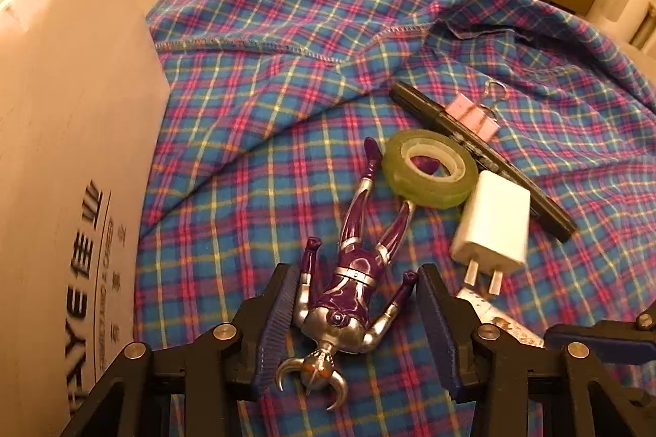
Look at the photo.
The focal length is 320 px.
Input: If the black marker at x=550, y=214 is struck on the side facing away from the green tape roll at x=408, y=182, which way does it get knocked from the camera's view, left or right?
Output: left
Input: Should a rope on the black marker at x=550, y=214 be pulled rightwards to centre it in the frame?
Output: no
